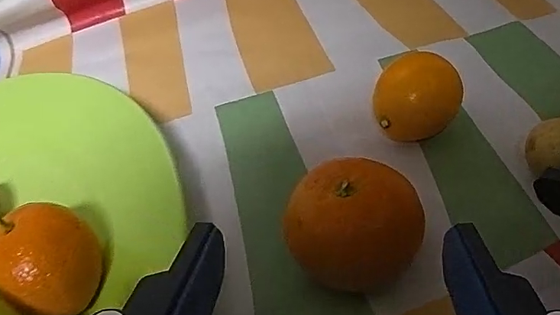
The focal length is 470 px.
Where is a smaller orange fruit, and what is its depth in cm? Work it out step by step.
Pixel: (418, 95)
Edge pixels: (382, 130), (450, 63)
Span in pixels = √((450 − 382)² + (130 − 63)²) = 95 px
Actual span ≈ 3.7 cm
Distance from the camera = focal length × actual span ÷ span in pixels = 470 × 3.7 ÷ 95 = 18.3 cm
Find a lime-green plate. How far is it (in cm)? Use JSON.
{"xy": [48, 143], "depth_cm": 18.2}
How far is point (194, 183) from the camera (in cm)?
17.5
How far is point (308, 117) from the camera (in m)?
0.198
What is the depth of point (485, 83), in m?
0.205
